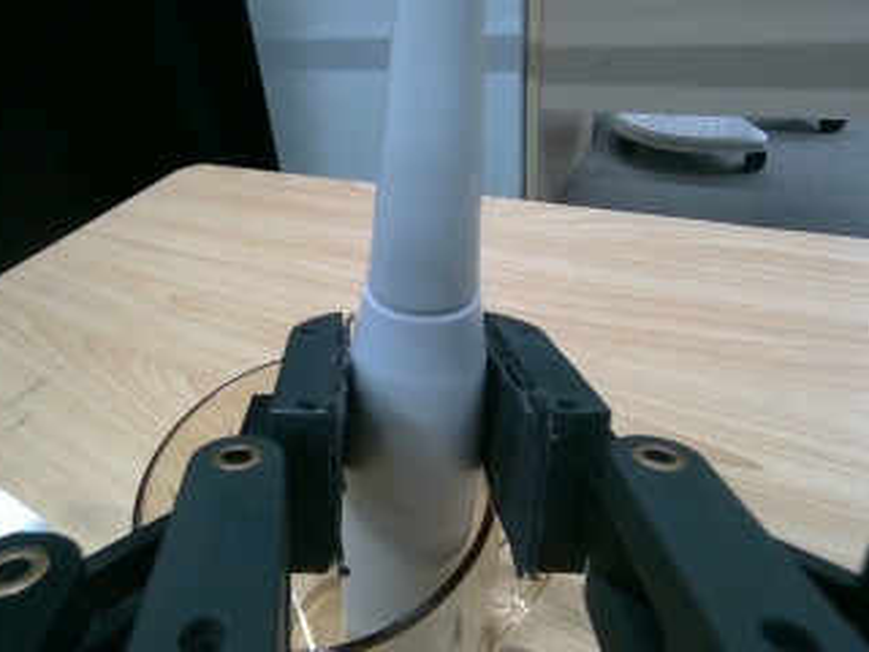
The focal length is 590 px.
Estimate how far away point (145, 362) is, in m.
0.329
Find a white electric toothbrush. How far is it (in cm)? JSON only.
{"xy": [419, 335], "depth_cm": 8.6}
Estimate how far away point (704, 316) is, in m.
0.292
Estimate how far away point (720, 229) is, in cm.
34.8
